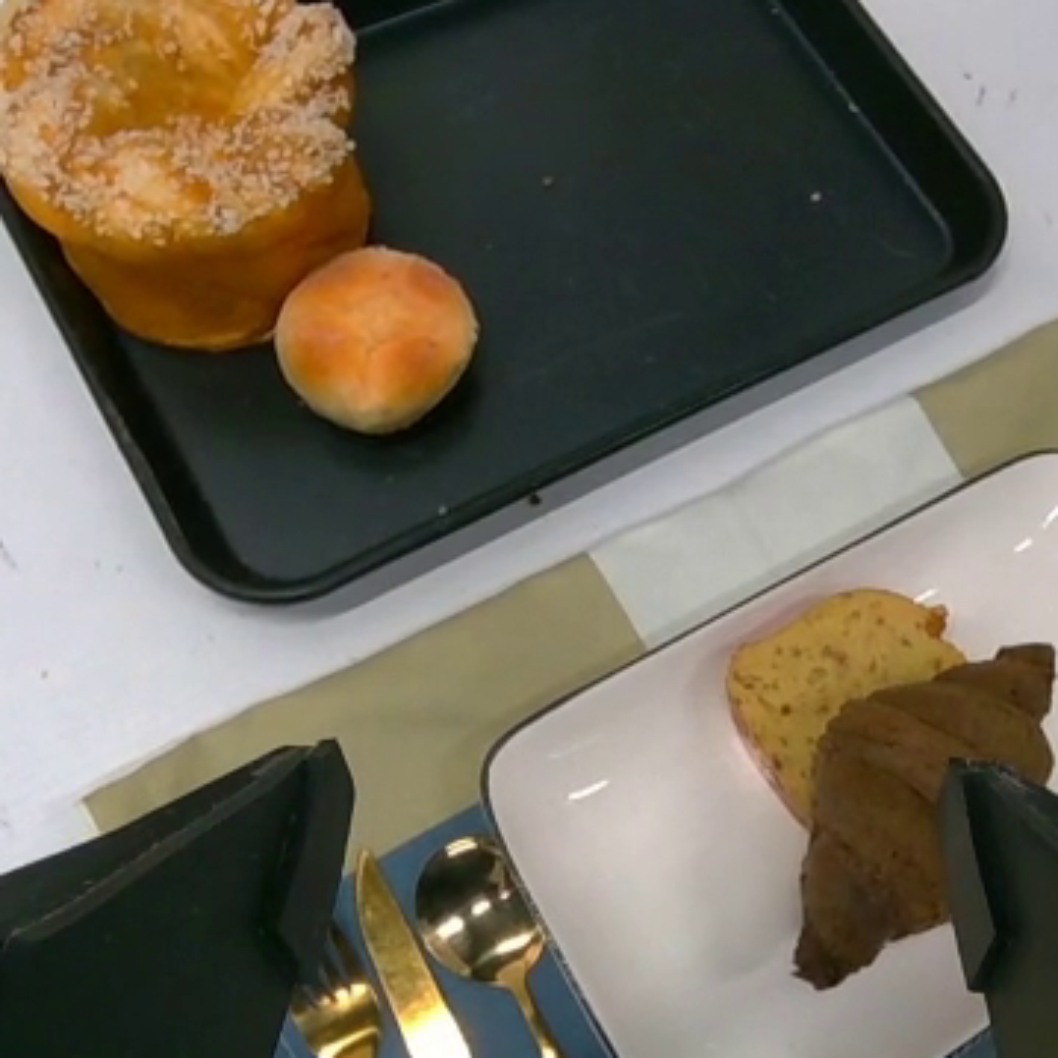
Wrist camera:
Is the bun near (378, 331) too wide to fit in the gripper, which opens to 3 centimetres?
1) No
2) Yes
2) Yes
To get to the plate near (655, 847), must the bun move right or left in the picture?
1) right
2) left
1) right
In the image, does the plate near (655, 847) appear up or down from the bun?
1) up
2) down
2) down
